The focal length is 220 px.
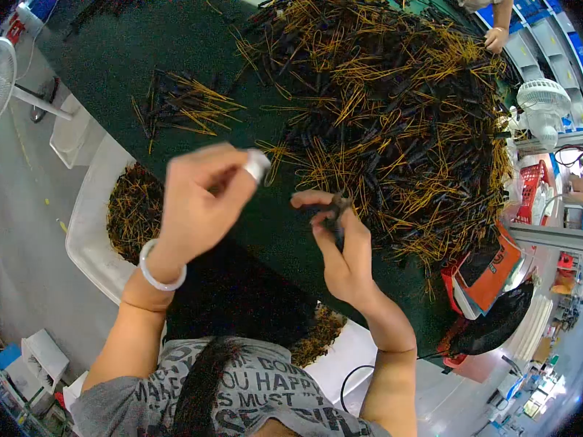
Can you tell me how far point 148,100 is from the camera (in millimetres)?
292

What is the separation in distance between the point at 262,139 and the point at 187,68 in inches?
7.96

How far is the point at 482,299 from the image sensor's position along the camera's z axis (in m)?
0.443

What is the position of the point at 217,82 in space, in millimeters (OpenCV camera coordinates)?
(-124, -231, 313)

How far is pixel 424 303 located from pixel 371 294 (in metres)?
0.274

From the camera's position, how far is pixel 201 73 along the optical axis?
0.306m

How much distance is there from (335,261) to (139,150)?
34.9 centimetres

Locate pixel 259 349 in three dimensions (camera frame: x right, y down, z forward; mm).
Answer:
(-57, 235, 348)

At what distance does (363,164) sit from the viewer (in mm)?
317

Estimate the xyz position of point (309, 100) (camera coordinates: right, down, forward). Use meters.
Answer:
(0.031, -0.194, 0.333)

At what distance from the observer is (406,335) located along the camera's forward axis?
0.990ft

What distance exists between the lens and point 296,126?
0.331 m

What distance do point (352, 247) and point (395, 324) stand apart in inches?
6.99

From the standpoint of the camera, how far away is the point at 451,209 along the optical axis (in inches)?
12.07

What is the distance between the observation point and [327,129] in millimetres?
332

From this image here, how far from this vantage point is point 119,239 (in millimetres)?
833
